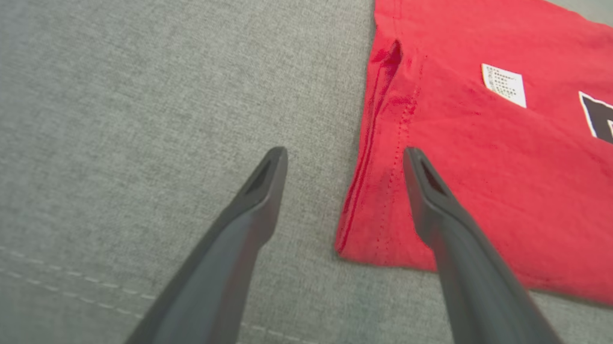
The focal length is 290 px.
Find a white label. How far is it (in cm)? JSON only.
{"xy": [503, 81], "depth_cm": 17.4}
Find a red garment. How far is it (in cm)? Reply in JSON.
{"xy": [594, 209], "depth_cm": 15.0}
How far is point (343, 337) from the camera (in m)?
0.10
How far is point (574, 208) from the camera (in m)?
0.15
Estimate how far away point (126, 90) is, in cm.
11.5
